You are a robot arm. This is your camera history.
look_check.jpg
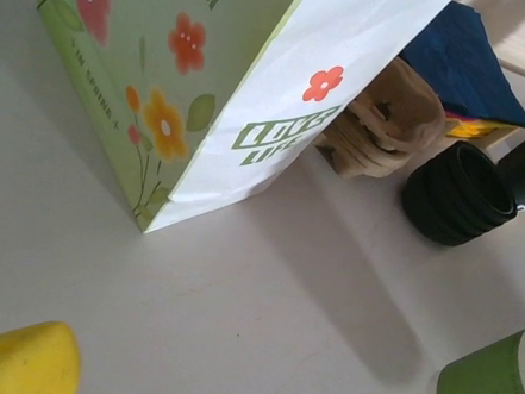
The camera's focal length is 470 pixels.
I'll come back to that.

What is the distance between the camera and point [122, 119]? 31.0 cm.
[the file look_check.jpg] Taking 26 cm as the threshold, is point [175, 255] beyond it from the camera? Yep.
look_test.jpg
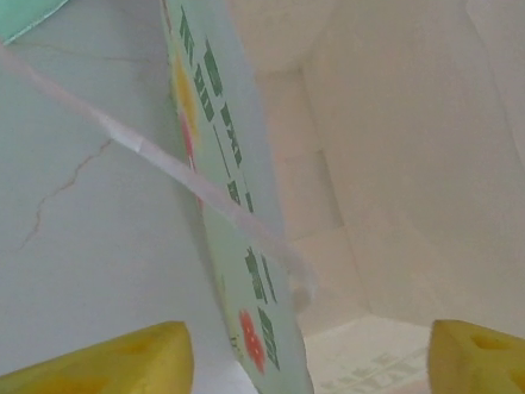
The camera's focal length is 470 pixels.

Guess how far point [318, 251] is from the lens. 37.0 cm.
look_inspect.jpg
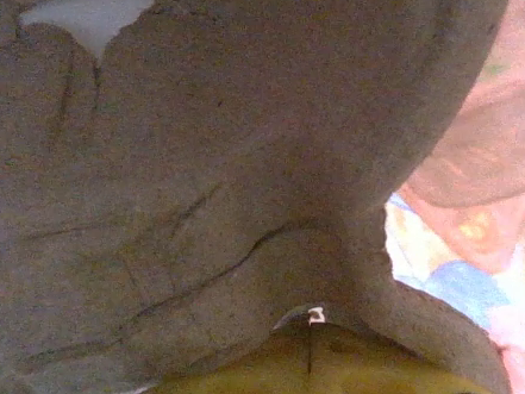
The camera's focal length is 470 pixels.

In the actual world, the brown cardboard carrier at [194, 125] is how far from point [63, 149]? 2.2 cm.
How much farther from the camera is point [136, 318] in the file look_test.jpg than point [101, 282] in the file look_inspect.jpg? 26.0 cm.
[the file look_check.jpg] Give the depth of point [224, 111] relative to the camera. 22.1 cm.
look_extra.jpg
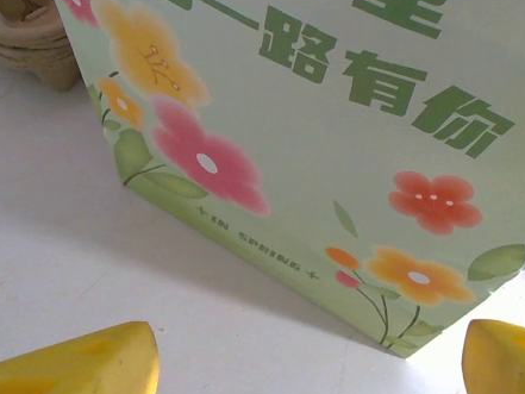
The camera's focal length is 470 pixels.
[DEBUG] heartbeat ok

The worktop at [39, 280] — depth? 27.8 cm.
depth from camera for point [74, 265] 28.4 cm.
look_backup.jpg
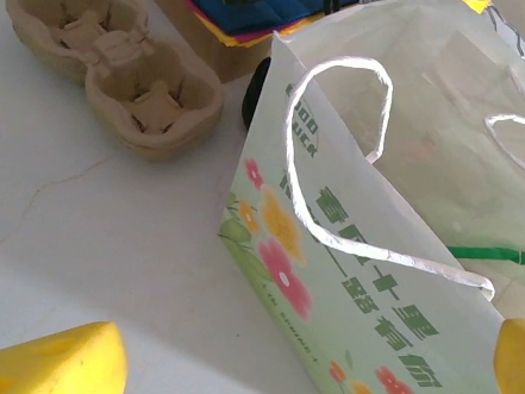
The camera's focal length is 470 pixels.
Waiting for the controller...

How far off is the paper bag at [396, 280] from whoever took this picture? 21.1 cm.
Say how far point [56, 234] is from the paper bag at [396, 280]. 30.7 cm.
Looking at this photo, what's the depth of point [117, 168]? 44.7 cm.
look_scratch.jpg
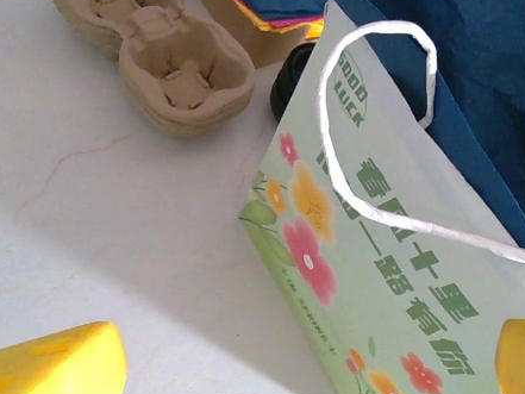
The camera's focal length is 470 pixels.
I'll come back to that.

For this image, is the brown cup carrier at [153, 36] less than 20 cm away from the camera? Nope.
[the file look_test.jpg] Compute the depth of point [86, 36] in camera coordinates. 36.1 cm.
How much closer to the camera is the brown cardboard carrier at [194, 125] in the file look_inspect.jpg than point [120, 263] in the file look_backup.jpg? 33.0 cm.
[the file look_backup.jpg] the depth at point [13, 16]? 41.3 cm.
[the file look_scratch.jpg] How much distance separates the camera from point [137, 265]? 39.5 cm.
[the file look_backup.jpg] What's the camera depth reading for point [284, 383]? 39.8 cm.
